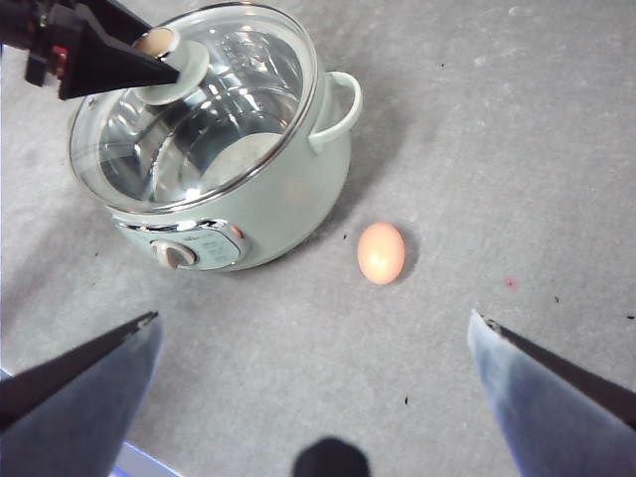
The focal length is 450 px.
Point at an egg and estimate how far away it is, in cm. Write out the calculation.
Position in the image: (382, 251)
Endpoints: (381, 222), (381, 284)
Span in the image = 284 - 222 = 62 px
True span ≈ 5.7 cm
Depth = focal length × true span / span in the image = 450 × 5.7 / 62 = 41.4 cm
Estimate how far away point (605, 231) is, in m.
0.383
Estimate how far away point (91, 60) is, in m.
0.315
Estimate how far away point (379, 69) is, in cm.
53.9
